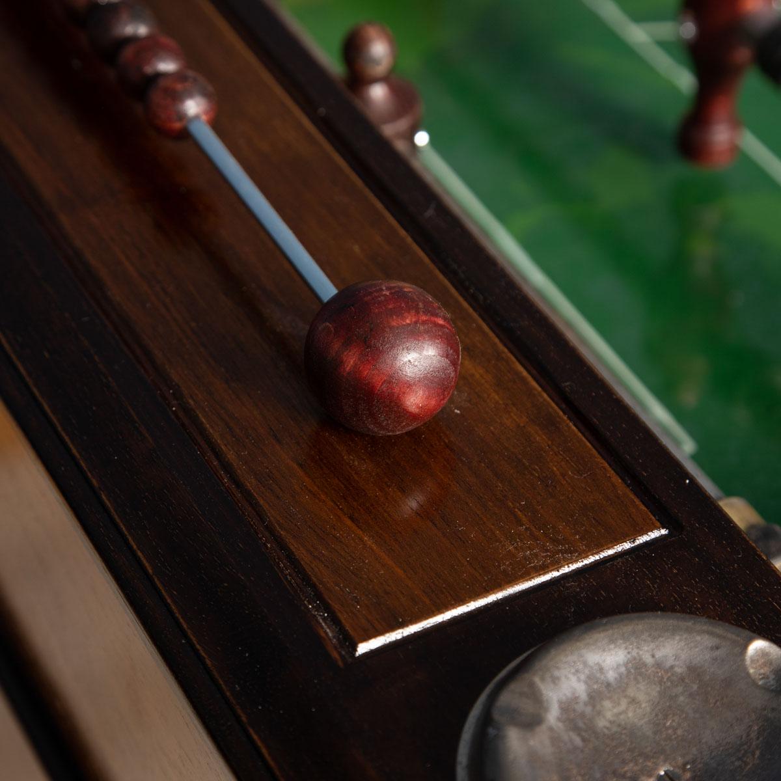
Hey, how wide's the gray metal rod?
-> 0.004 metres.
From this photo, how wide is the red wooden handle knob?
(A) 0.011 metres (B) 0.033 metres (C) 0.058 metres (D) 0.019 metres
-> B
How long would a straight line from the red wooden handle knob at pixel x=383, y=356 to the gray metal rod at pixel x=261, y=209 be?
(A) 0.534 metres (B) 0.144 metres (C) 0.075 metres (D) 0.277 metres
-> C
